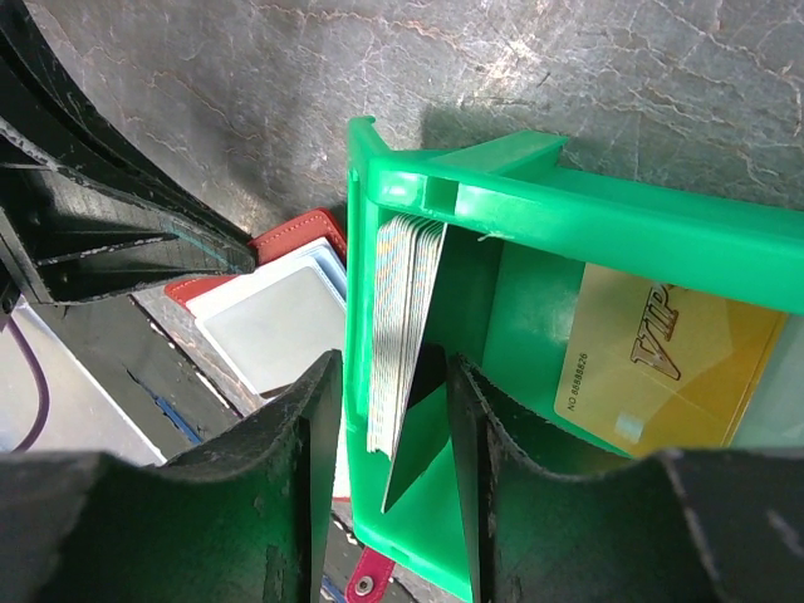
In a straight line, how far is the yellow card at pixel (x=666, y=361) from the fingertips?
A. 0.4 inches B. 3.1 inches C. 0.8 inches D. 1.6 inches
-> B. 3.1 inches
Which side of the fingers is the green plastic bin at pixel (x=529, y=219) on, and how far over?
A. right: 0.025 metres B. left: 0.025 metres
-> A. right: 0.025 metres
